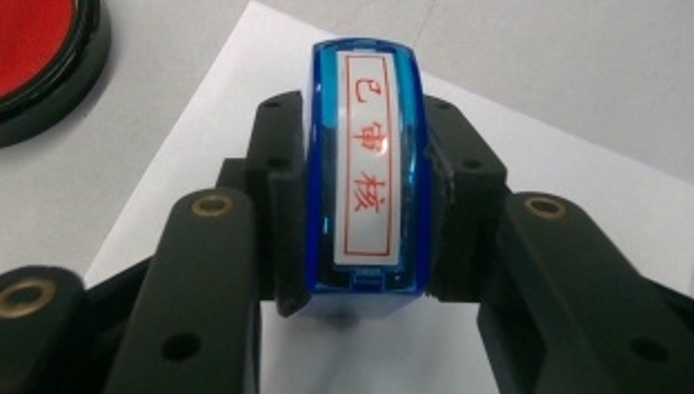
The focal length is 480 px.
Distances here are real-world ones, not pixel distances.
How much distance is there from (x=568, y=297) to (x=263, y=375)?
79 millimetres

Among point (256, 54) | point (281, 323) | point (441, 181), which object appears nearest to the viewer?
point (441, 181)

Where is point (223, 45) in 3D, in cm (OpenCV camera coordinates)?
(-3.7, -4.6, 14.2)

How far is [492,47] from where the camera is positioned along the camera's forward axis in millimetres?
154

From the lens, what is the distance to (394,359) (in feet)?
0.40

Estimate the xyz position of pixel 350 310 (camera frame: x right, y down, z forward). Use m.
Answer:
(0.001, 0.027, 0.116)

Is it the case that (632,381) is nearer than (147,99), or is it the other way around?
(632,381)

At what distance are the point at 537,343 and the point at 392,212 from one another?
1.32 inches

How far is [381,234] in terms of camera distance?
95mm

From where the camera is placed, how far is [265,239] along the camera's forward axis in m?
0.09

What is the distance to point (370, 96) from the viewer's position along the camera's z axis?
0.10m

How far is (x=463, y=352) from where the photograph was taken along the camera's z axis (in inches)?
4.93

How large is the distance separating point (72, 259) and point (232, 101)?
0.196 ft

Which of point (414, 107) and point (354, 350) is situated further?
point (354, 350)

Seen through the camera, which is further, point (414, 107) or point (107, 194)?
point (107, 194)

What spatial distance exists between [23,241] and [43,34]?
0.06 m

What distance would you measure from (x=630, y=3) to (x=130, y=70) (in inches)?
6.48

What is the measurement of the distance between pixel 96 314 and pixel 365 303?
5.3 centimetres

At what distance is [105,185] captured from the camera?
12.6cm

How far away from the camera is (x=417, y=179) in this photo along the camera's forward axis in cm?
9.6

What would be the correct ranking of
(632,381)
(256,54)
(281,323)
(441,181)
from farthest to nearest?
(256,54)
(281,323)
(441,181)
(632,381)

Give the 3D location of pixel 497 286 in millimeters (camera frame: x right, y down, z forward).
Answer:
(26, 15, 85)

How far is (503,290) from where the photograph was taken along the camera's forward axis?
0.270ft
